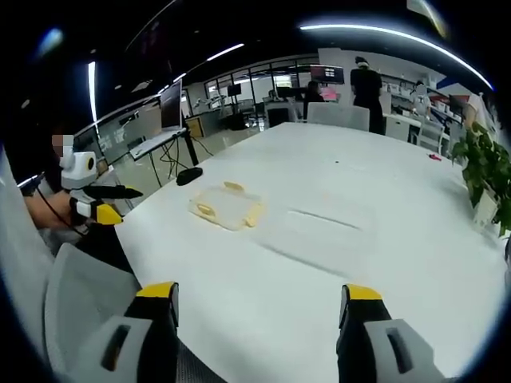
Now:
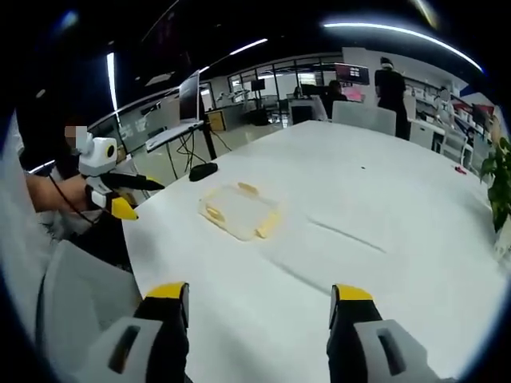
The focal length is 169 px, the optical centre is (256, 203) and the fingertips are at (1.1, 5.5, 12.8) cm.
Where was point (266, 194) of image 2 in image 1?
[250, 190]
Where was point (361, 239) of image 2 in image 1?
[343, 222]
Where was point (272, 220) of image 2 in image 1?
[259, 211]
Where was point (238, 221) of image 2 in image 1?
[227, 214]
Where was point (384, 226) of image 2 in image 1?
[362, 210]
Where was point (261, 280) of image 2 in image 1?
[254, 261]
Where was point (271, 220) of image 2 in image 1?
[257, 211]
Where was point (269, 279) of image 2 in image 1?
[261, 260]
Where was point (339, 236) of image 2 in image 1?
[321, 221]
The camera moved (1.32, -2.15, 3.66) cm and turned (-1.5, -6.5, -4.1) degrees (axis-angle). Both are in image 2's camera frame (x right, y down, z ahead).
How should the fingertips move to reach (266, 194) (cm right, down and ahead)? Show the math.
Same point in image 1: (250, 190)
Lens distortion: small
Corrected for the turn = (250, 190) rotated by (1.5, 6.5, 4.1) degrees = (270, 186)
Parallax in y = 186 - 194 = -8 px, too small to triangulate
Estimated depth ~ 38.6 cm
Right of the camera = (x - centre x) * depth / focal length = (266 - 256) * 38.6 / 169 = 2.3 cm
Down from the camera = (y - centre y) * depth / focal length = (194 - 203) * 38.6 / 169 = -2.1 cm
From the fingertips = (right, down, depth) - fingertips = (2.3, -2.1, 38.6) - (1.1, 5.5, 12.8) = (1.2, -7.6, 25.8) cm
Between the fingers? no
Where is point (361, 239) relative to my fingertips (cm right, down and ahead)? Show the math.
Same point in image 1: (343, 222)
Lens distortion: too large to triangulate
Estimated depth ~ 23.7 cm
Right of the camera ~ 17.4 cm
Down from the camera ~ 6.1 cm
From the fingertips = (right, down, depth) - fingertips = (17.4, 6.1, 23.7) - (1.1, 5.5, 12.8) = (16.3, 0.6, 10.9) cm
Between the fingers? no
